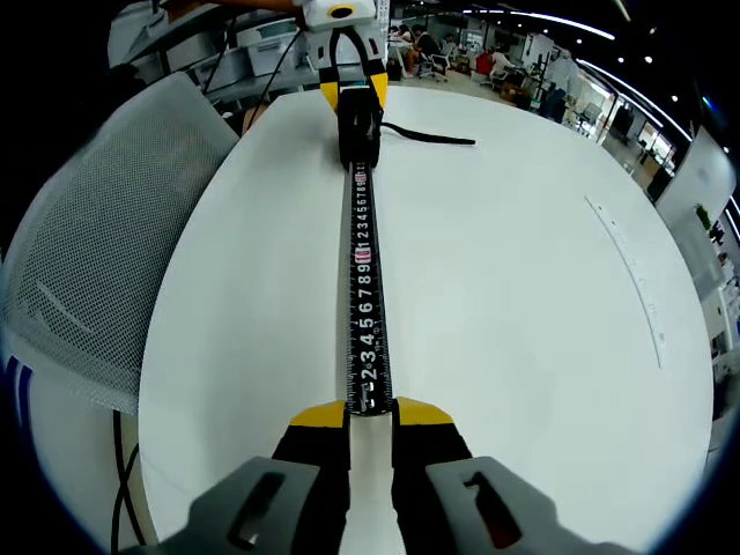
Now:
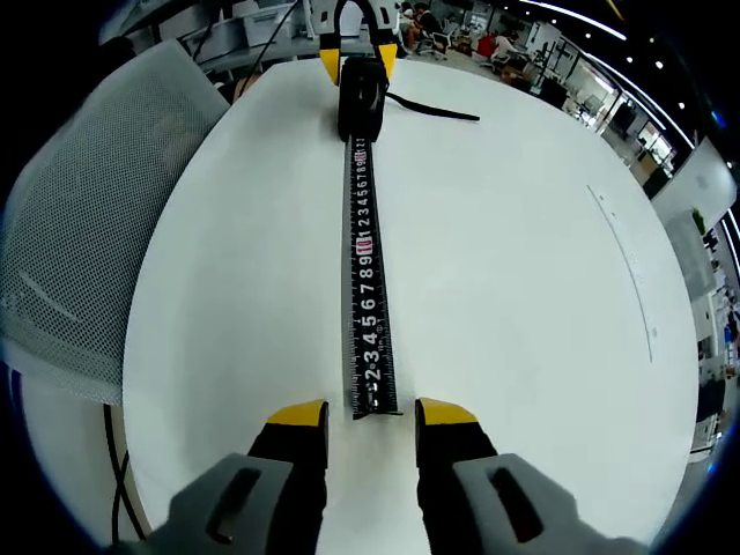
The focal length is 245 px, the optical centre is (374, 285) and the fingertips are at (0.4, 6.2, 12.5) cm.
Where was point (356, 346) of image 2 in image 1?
[353, 346]
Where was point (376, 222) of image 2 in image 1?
[375, 235]
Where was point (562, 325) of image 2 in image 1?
[559, 333]
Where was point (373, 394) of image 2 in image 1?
[368, 393]
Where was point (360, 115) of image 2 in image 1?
[358, 142]
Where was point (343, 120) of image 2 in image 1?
[343, 148]
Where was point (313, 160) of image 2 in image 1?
[317, 188]
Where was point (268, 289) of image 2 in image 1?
[276, 306]
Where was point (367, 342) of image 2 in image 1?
[364, 343]
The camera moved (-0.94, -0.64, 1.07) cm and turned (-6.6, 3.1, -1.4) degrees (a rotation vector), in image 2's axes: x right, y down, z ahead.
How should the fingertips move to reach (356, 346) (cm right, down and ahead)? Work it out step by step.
Match in image 1: (353, 346)
Lens distortion: too large to triangulate
Estimated depth ≈ 13.1 cm
Right of the camera = (x - centre x) * depth / focal length = (356 - 374) * 13.1 / 245 = -1.0 cm
Down from the camera = (y - centre y) * depth / focal length = (346 - 285) * 13.1 / 245 = 3.3 cm
From the fingertips = (right, down, depth) - fingertips = (-1.0, 3.3, 13.1) - (0.4, 6.2, 12.5) = (-1.4, -2.9, 0.6) cm
Would the fingertips close on that exact spot? no
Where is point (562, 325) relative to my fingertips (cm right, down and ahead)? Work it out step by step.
Match in image 1: (559, 333)
Lens distortion: large, but it mostly cancels out here
Without the rotation = (559, 333) rotated by (6.6, -3.1, 1.4) degrees = (535, 307)
Disparity in x = 535 - 562 = -27 px
Pixels from centre = 535 - 374 = 161 px
Depth = (focal length * move right - pixels from centre * move ahead) / disparity = (245 * (-0.94) - 161 * 1.07) / (-27) = (-230.3 - 172.27) / (-27) = -402.57 / (-27) = 14.9 cm
Right of the camera ≈ 14.8 cm
Down from the camera ≈ 3.1 cm
From the fingertips = (right, down, depth) - fingertips = (14.8, 3.1, 14.9) - (0.4, 6.2, 12.5) = (14.4, -3.1, 2.4) cm
Would the fingertips close on that exact spot? no
